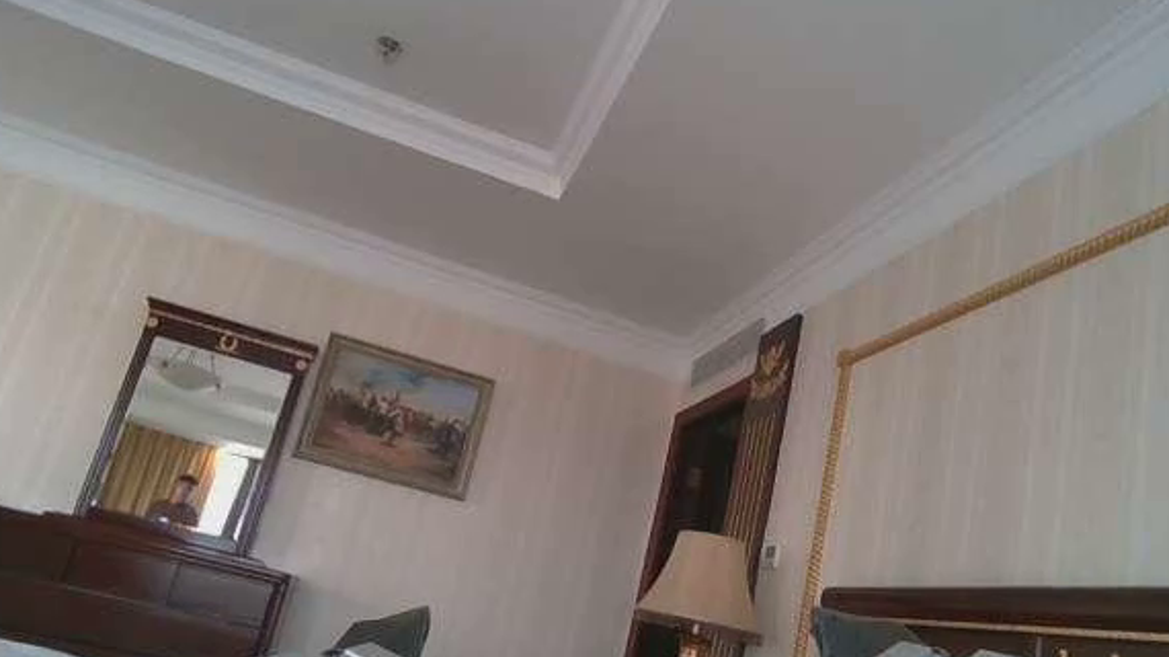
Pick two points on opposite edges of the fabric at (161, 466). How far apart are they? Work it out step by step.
Actual size: about 32.0 cm
Edge pixels: (150, 506), (171, 433)
Apparent size = sqrt((171 - 150)^2 + (506 - 433)^2) = 76 px
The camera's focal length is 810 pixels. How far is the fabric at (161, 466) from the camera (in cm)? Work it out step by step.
Depth = focal length * actual size / apparent size = 810 * 32.0 / 76 = 341.1 cm
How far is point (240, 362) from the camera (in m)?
3.56
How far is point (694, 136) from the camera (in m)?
2.58
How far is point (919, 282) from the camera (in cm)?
238.8
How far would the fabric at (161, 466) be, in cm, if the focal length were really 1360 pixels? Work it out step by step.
Depth = focal length * actual size / apparent size = 1360 * 32.0 / 76 = 572.6 cm
